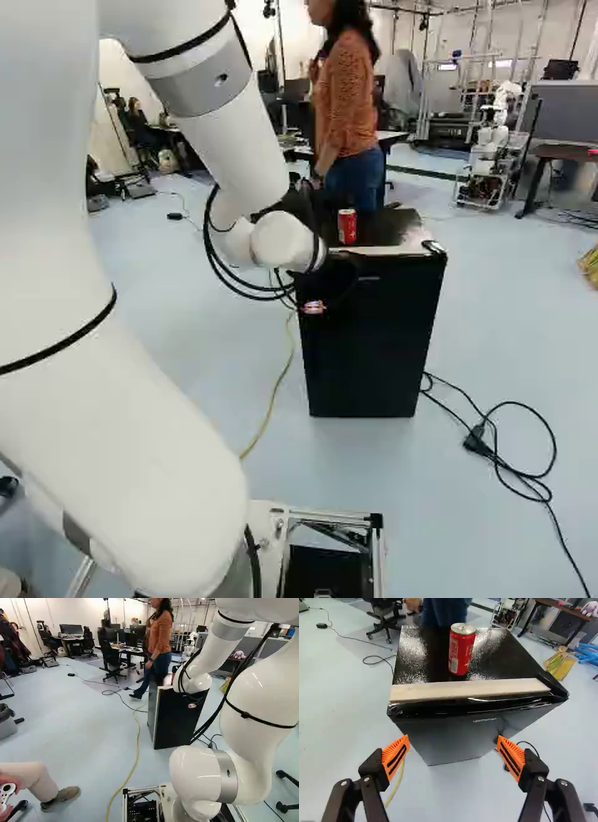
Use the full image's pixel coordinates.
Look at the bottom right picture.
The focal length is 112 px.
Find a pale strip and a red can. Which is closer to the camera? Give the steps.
Pale strip: pixel (466, 690), depth ≈ 28.5 cm
Red can: pixel (462, 648), depth ≈ 24.9 cm
Depths: 24.9 < 28.5
Closer to the camera: red can
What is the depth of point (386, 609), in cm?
153.3
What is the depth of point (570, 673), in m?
1.86
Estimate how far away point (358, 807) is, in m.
0.72
